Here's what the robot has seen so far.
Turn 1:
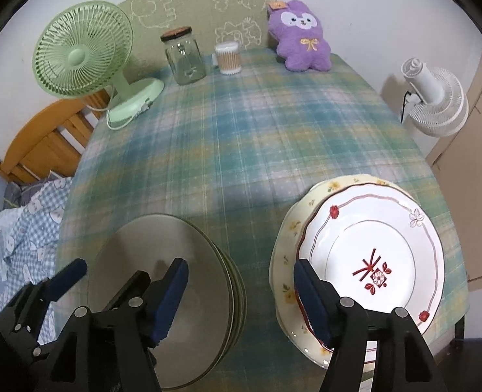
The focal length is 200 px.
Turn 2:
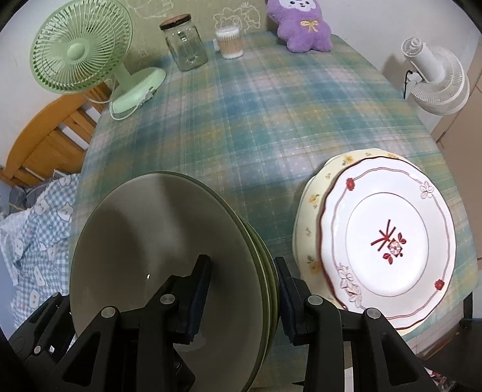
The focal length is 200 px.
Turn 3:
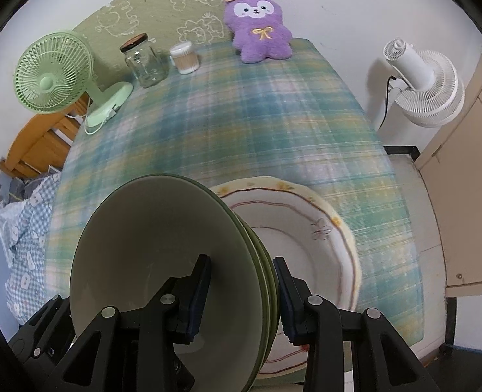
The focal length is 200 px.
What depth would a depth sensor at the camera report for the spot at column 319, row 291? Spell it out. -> Sixteen centimetres.
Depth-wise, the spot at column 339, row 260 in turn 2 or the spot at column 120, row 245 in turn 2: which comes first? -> The spot at column 120, row 245 in turn 2.
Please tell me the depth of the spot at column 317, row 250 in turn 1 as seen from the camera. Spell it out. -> Sixteen centimetres.
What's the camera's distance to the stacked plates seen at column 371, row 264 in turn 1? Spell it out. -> Sixteen centimetres.
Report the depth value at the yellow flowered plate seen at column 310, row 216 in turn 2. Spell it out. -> Eighteen centimetres.
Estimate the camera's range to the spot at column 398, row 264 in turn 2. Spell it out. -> Fifteen centimetres.
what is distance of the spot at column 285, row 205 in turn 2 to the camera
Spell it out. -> Twenty-three centimetres.
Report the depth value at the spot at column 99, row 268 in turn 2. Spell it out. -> Ten centimetres.
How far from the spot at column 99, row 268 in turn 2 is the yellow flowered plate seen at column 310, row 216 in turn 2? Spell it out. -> Eighteen centimetres.
